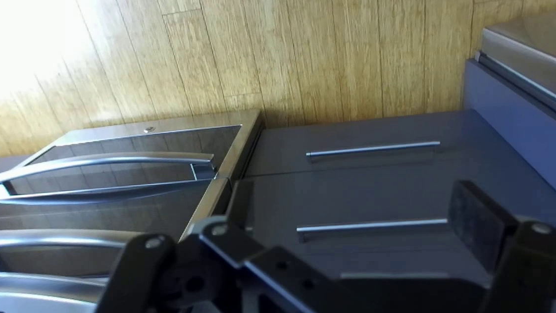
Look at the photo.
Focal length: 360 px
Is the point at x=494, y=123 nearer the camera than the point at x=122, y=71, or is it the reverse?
That's the point at x=494, y=123.
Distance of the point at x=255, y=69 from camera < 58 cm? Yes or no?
no
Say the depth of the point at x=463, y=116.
108 cm.
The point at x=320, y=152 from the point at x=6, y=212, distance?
I'd say 85 cm.
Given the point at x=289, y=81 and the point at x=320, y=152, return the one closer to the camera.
I'd say the point at x=320, y=152.
